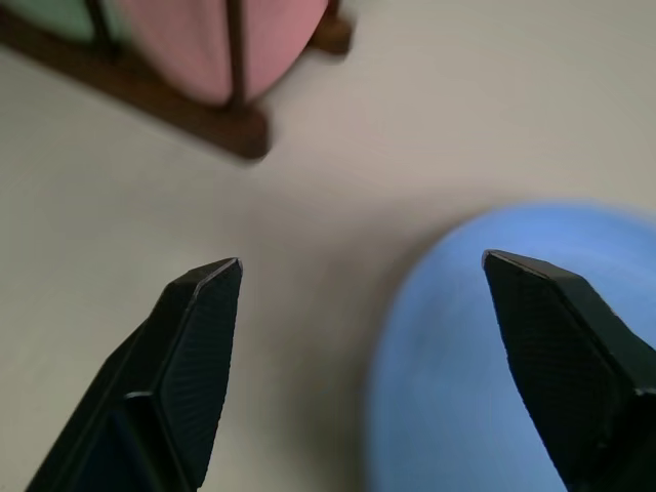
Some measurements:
distance from the surface at x=41, y=366 to the surface at x=263, y=176 (centimeters): 11.7
the surface at x=638, y=269 camera distance (centimeters): 17.9
the surface at x=638, y=269 to the surface at x=514, y=370 straight line (centimeters): 13.8
the surface at x=172, y=304 observed depth (centimeters): 7.1
